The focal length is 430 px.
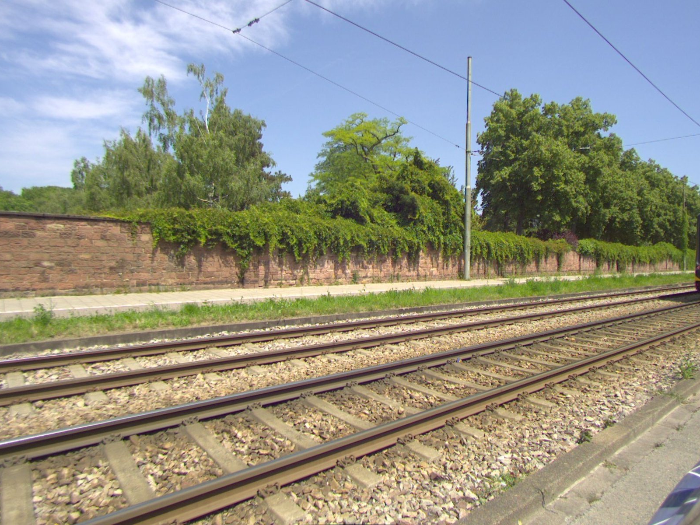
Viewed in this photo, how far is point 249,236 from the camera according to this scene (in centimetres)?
1470

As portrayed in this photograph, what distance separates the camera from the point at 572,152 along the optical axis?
36.1 metres

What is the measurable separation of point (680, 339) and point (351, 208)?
12709 mm

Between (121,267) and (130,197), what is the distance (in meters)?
30.6

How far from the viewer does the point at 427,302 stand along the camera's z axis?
12271 millimetres

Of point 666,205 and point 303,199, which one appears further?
point 666,205

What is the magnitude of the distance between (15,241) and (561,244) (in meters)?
32.2

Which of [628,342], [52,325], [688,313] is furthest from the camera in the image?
[688,313]

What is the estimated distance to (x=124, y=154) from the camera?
123 ft

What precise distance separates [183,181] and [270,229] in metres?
15.7

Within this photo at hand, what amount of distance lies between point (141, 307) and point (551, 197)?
3540 cm

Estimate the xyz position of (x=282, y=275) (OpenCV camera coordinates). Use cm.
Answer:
(-246, 47, 1593)

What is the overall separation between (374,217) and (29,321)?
14171mm

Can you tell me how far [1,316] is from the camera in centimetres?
834

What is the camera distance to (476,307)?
13145mm

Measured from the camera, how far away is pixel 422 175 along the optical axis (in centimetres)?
2196

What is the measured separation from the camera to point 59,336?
6.83m

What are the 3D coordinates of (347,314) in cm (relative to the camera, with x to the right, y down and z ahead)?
(-5, 116, 1017)

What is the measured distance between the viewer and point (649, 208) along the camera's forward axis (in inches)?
1945

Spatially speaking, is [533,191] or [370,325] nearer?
[370,325]

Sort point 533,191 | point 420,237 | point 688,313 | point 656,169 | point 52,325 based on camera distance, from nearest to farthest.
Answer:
point 52,325
point 688,313
point 420,237
point 533,191
point 656,169

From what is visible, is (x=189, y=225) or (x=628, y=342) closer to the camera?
(x=628, y=342)

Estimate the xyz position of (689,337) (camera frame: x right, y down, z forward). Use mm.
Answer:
(6839, 1446, 8714)
